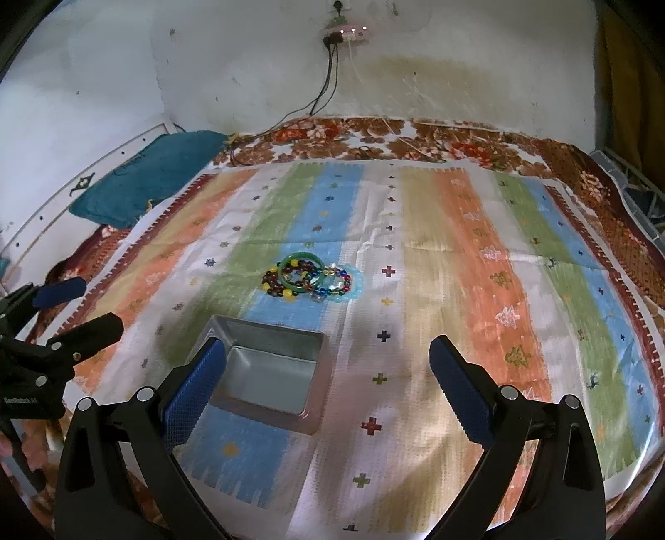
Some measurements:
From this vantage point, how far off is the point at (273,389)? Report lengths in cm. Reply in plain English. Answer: The depth is 26.8 cm.
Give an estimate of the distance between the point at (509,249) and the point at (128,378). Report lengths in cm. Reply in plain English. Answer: Straight line: 68.1 cm.
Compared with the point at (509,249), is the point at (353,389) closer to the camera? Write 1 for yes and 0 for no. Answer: 1
